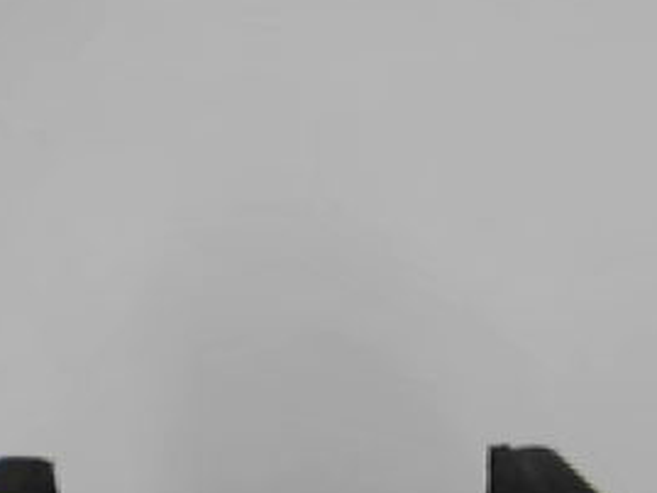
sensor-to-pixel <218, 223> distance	451 mm
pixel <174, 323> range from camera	422 mm
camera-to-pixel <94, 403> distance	401 mm
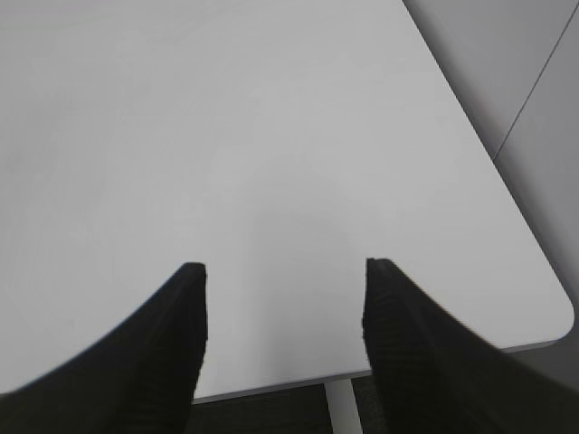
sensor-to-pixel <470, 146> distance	469 mm
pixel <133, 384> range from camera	68 mm
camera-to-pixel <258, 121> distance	498 mm
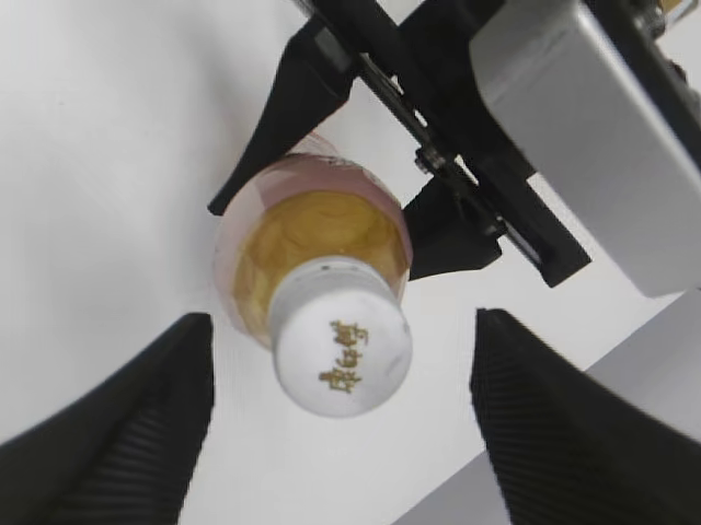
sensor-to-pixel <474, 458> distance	534 mm
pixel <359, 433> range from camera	451 mm
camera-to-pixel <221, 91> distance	322 mm
